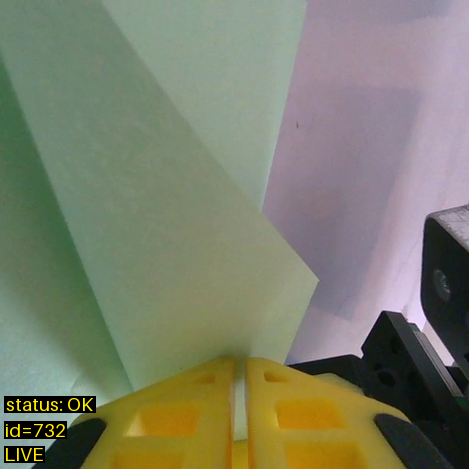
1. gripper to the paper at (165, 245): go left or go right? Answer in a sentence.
With respect to the fingers, the paper at (165, 245) is located on the left.
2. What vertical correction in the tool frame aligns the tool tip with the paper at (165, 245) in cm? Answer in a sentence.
On the wrist cam picture, the paper at (165, 245) is away from where the fingers aim, vertically, by 3.5 cm up.
